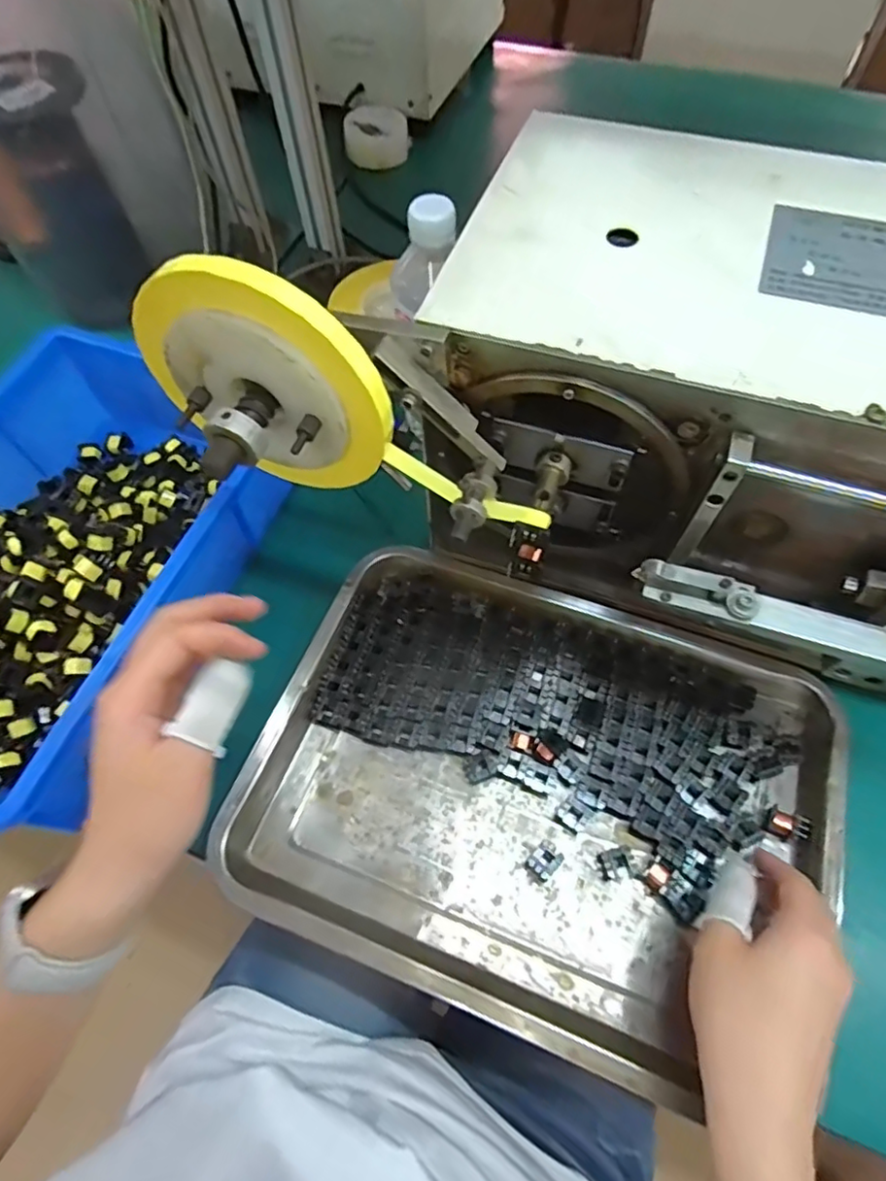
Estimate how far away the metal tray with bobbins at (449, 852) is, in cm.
42.2
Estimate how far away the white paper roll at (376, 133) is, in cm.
80.5
